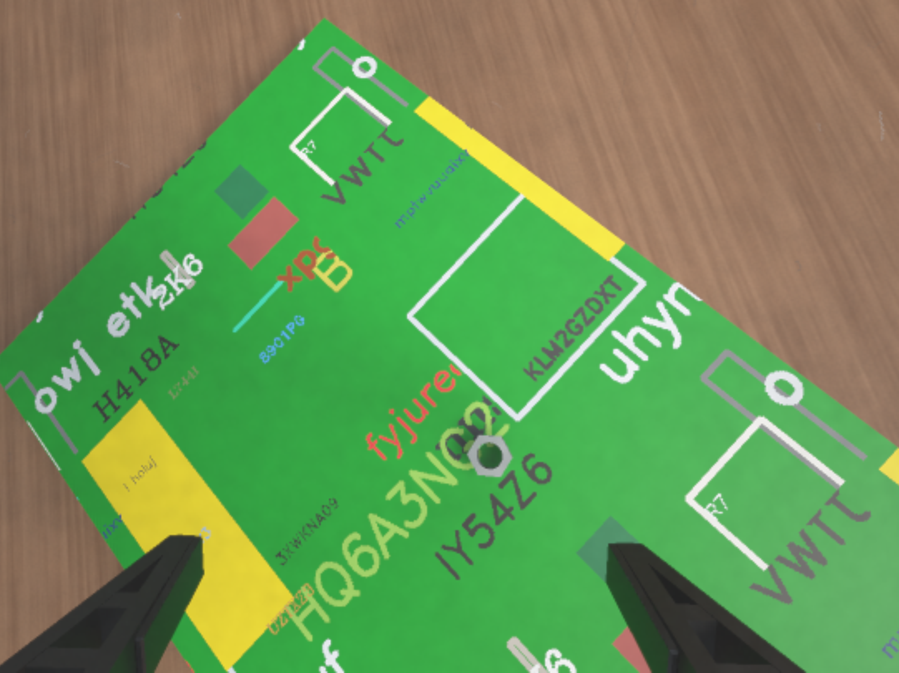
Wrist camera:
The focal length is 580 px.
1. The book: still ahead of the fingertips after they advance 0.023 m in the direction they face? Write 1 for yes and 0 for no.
1
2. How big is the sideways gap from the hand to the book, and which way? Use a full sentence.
The left-right offset of the book with respect to the end effector is 0.008 m to the left.
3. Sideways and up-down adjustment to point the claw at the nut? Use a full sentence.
Before approaching the nut, the arm must first move 0.019 m to the right and 0.001 m up.
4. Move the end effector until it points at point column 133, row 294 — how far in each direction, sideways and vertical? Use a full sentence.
In the plane normal to the approach direction, the tool must move to align with point column 133, row 294 by 0.087 m to the left and 0.034 m up.
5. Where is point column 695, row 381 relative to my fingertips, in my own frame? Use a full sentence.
For the tool tip to get to point column 695, row 381, move it 0.072 m to the right, 0.021 m up and 0.041 m forward.
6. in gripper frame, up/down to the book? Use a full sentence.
In the eye-in-hand camera, the up/down gap between the gripper's aim and the book is 0.017 m up.
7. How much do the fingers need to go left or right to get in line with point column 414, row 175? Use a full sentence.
The lateral offset of point column 414, row 175 from the gripper fingertips is 0.003 m to the right.
